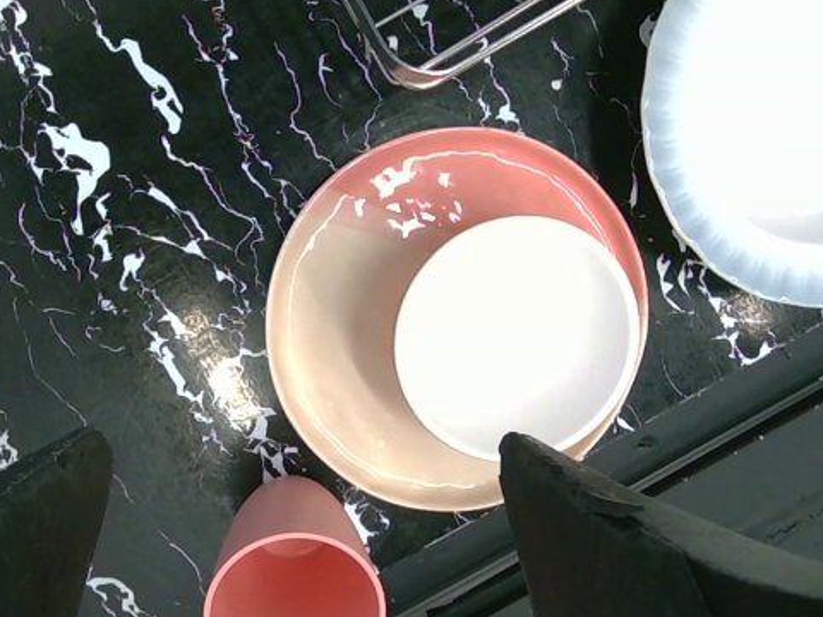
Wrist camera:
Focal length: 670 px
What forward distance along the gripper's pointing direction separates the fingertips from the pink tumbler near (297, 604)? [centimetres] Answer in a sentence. Along the gripper's pointing direction, the pink tumbler near (297, 604) lies ahead of the fingertips by 4 cm.
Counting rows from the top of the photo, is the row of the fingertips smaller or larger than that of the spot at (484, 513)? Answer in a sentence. The row number is smaller for the fingertips.
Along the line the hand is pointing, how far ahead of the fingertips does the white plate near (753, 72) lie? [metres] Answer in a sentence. Ignoring sideways offset, the white plate near (753, 72) is ahead of the fingertips along the gripper's axis by 0.25 m.
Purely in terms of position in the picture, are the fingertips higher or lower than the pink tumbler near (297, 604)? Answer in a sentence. In the picture, the fingertips appear higher than the pink tumbler near (297, 604).
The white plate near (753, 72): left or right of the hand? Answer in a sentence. To grasp the white plate near (753, 72), the jaws have to slide right.
